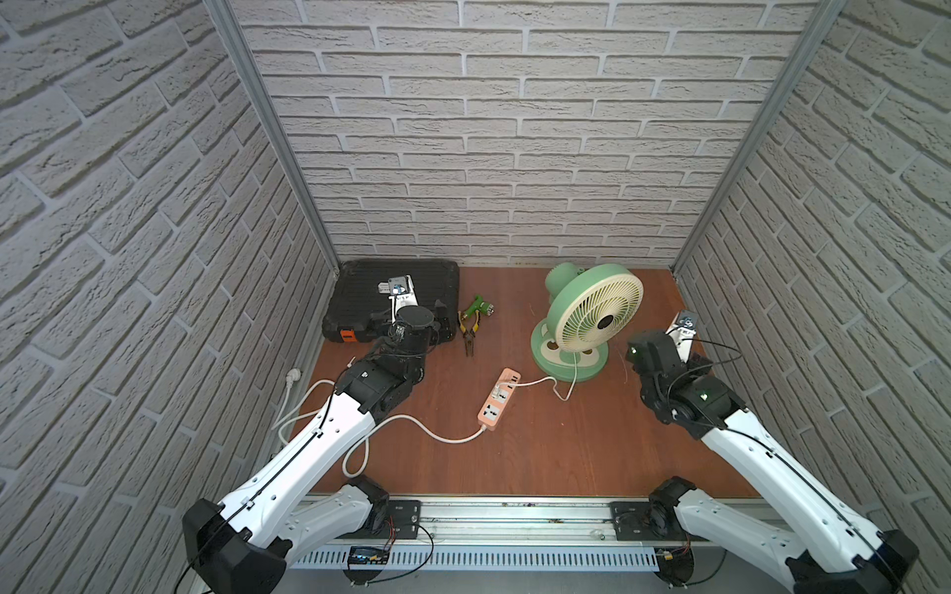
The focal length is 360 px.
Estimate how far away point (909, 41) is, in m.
0.570
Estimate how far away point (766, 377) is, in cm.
86.6
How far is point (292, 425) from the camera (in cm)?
89.2
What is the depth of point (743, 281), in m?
0.949
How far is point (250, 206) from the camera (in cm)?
82.2
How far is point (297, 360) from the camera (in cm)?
104.8
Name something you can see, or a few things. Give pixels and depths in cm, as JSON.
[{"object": "green spray nozzle", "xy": [478, 303], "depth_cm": 109.2}]
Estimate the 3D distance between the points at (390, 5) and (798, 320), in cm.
107.4
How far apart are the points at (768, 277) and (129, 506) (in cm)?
132.0
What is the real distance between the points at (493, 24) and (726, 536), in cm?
101.0
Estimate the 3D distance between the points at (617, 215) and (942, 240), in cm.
66.5
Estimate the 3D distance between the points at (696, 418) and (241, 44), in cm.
109.5
